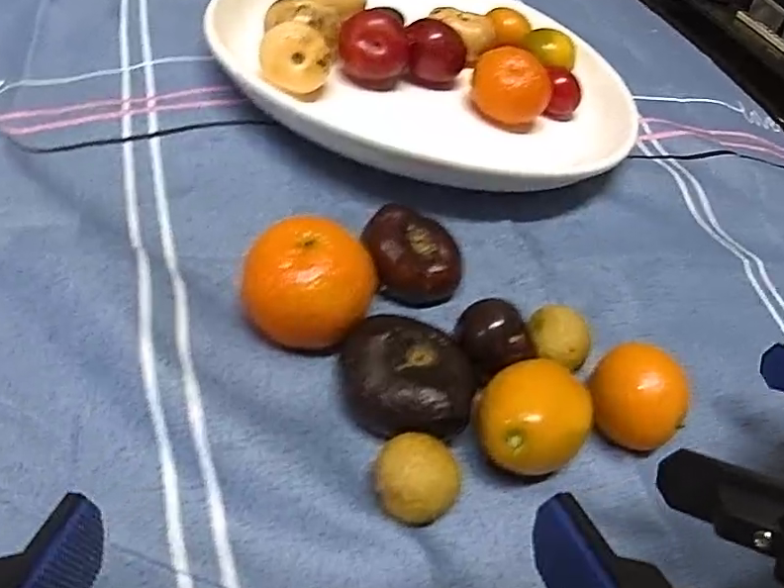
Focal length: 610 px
Query: Hey, how would you shift the dark fruit at (417, 259) so it ends up where the large orange at (307, 282) is? Use the camera's left/right, up/down and forward/back.
Result: Left: 0.041 metres, down: 0.012 metres, back: 0.034 metres.
Query: Is the width of the large orange at (307, 282) over 0.07 metres? Return a boolean.
Result: False
